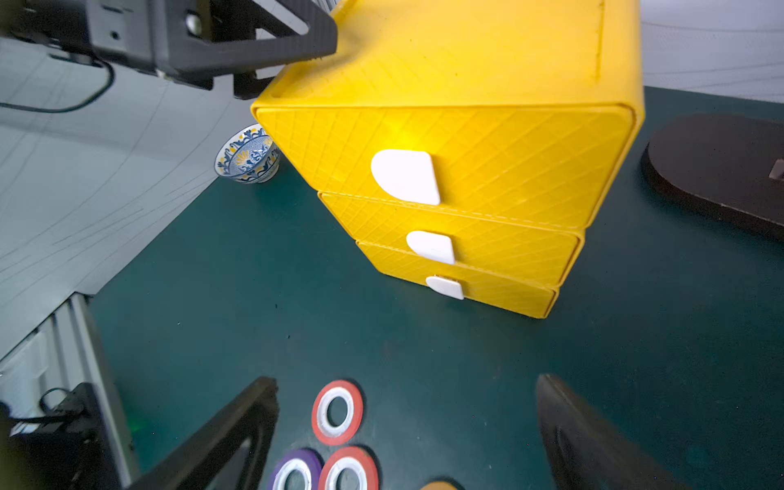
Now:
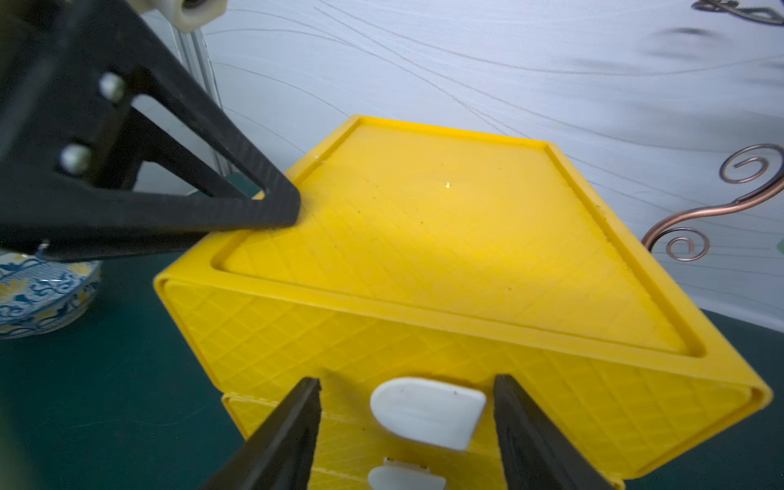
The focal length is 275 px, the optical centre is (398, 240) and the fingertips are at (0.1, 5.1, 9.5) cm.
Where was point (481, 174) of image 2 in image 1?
out of view
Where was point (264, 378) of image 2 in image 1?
[328, 175]
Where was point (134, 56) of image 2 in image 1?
out of view
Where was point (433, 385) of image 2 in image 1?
[397, 151]
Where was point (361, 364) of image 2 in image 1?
[366, 153]
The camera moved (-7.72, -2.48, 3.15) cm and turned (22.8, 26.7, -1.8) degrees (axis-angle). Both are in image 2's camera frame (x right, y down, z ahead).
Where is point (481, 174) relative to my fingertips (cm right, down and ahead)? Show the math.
In image 1: out of view, so can't triangulate
Depth ≈ 18.1 cm
Right of the camera ≈ 5.5 cm
Down from the camera ≈ -4.0 cm
From the fingertips = (right, down, depth) - fingertips = (5.5, -4.0, 18.1) - (0.1, 5.1, 9.5) = (5.4, -9.1, 8.6) cm
Between the fingers? no
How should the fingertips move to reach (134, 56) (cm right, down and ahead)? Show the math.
In image 1: out of view, so can't triangulate
Depth ≈ 7.7 cm
Right of the camera ≈ -7.4 cm
Down from the camera ≈ -4.8 cm
From the fingertips = (right, down, depth) - fingertips = (-7.4, -4.8, 7.7) - (0.1, 5.1, 9.5) = (-7.5, -9.9, -1.8) cm
Between the fingers? no
